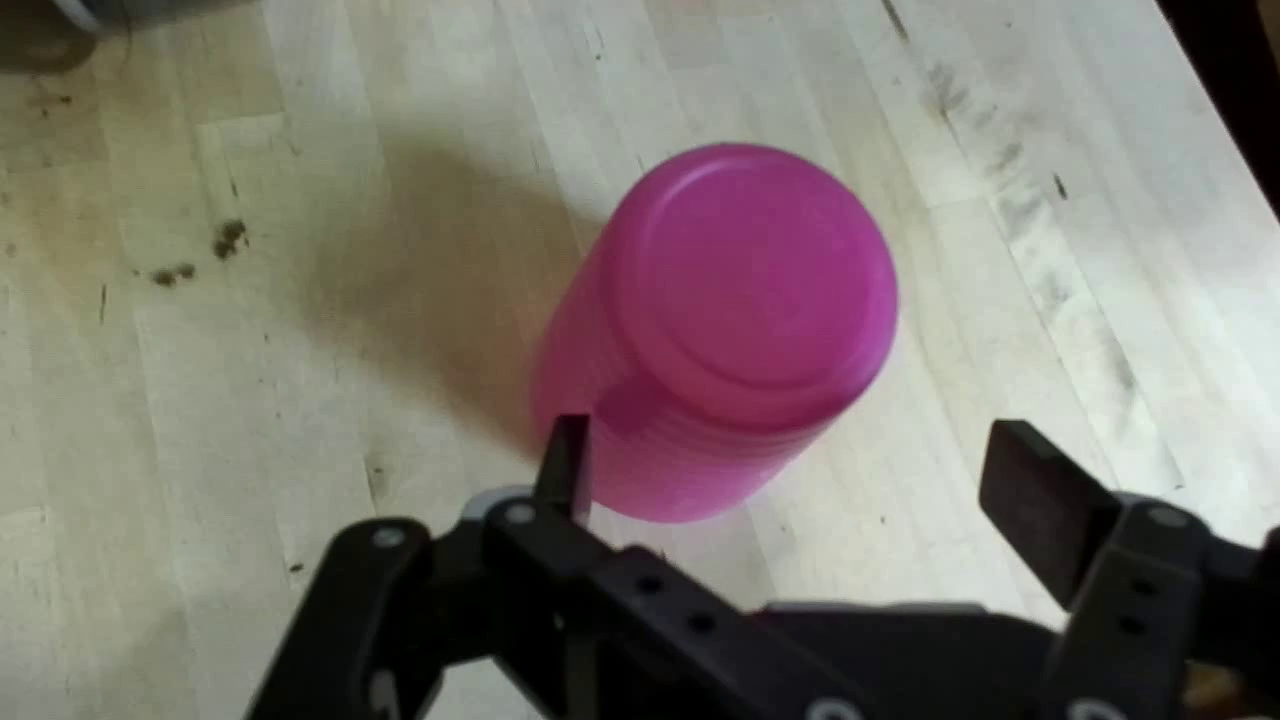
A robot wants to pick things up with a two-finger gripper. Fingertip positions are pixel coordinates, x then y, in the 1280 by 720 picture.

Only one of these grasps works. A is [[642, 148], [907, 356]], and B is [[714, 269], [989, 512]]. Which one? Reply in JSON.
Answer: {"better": "A", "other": "finger_hits_object"}

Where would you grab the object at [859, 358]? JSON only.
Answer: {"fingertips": [[561, 224], [847, 460]]}

